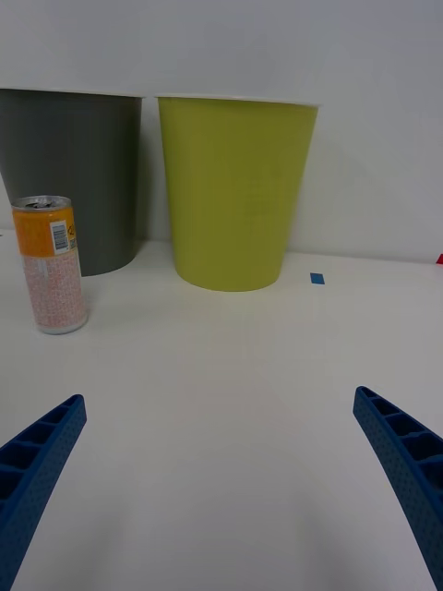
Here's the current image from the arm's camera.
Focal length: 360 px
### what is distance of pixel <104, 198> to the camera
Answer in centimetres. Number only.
47

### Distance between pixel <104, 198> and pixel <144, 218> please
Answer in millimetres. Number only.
165

